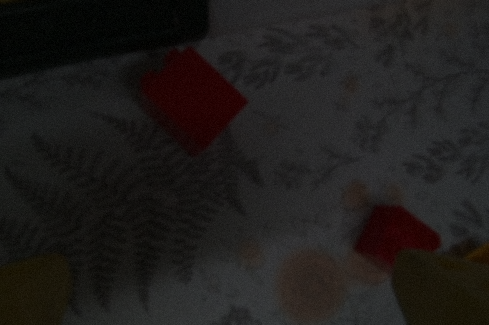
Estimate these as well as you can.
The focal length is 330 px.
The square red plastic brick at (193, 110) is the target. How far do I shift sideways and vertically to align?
Left: 0.6 in, then up: 0.9 in

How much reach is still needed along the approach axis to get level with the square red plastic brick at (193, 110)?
About 2.7 in

